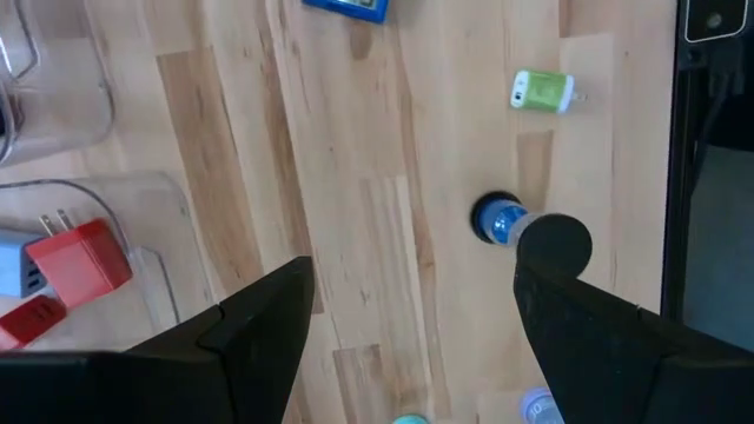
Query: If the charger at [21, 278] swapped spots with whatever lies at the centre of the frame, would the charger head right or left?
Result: Right
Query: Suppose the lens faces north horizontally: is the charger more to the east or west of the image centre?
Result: West
